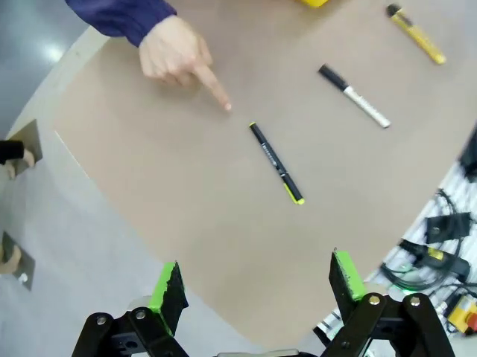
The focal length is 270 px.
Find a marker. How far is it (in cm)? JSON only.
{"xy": [288, 184], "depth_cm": 37.2}
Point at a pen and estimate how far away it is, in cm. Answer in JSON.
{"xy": [395, 11], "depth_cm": 36.7}
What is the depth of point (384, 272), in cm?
48.6
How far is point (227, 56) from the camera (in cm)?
39.2
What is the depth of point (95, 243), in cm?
132.7
